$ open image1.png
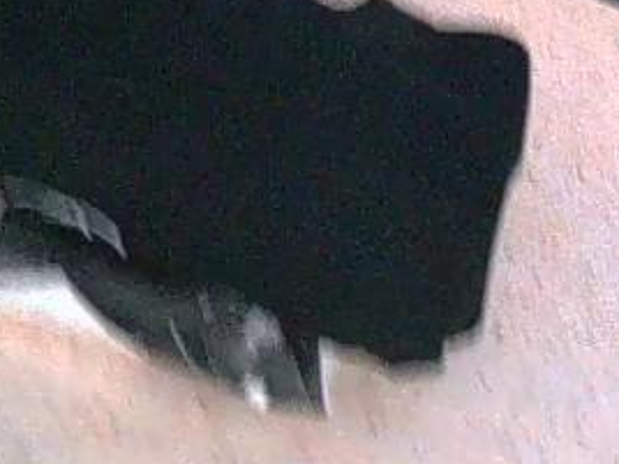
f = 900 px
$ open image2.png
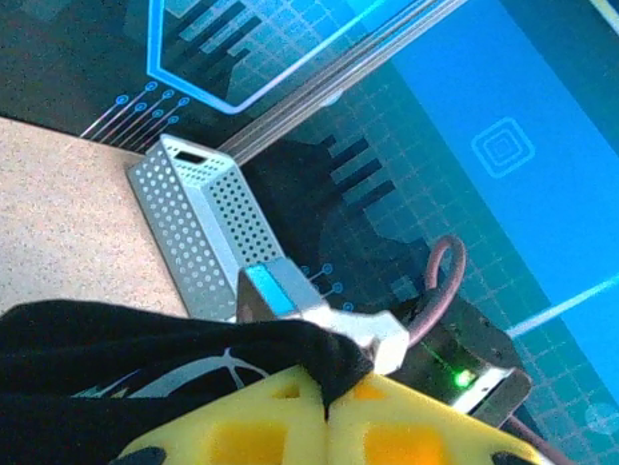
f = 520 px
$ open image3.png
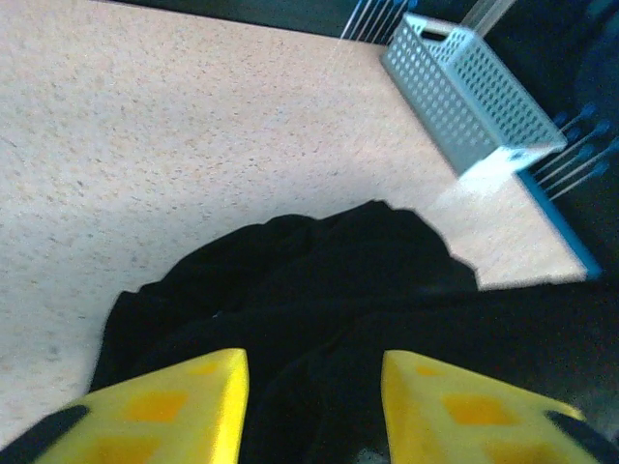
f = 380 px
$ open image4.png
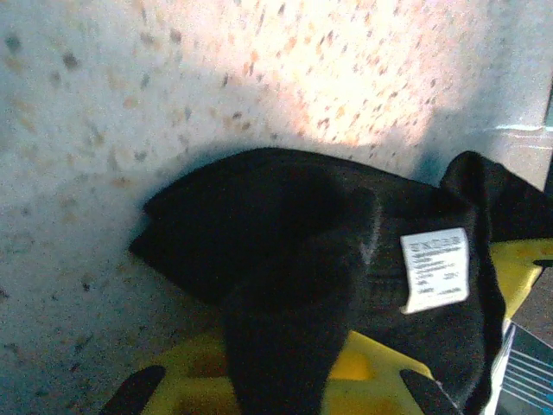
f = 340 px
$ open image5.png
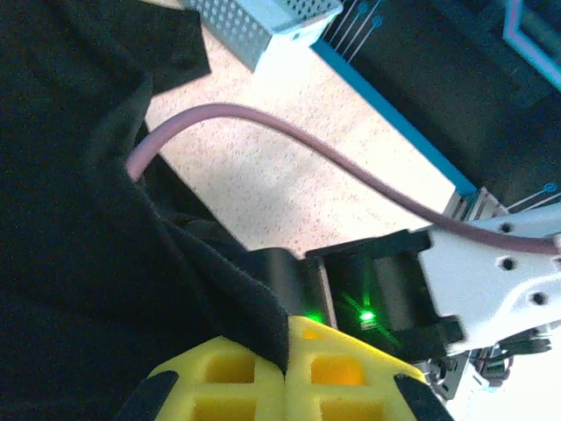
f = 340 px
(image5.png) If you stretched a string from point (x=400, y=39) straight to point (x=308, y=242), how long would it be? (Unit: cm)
About 42.0 centimetres.
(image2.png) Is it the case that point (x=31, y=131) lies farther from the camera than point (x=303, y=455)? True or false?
True.
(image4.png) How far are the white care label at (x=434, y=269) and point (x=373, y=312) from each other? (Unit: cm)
Around 2.7 centimetres, point to point.
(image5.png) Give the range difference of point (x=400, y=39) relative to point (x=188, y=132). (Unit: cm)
15.1 centimetres farther.
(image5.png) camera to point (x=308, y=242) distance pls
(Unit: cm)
Approximately 44.7 centimetres.
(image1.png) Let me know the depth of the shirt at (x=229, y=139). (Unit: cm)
I'd estimate 32.4 centimetres.
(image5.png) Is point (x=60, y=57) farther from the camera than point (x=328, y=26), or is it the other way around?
Probably point (x=328, y=26).
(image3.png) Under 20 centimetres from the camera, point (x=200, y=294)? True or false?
False.
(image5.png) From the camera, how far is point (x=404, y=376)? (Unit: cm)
Its depth is about 6.2 centimetres.
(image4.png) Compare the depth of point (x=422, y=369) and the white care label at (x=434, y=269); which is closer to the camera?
It looks like point (x=422, y=369) is nearer.
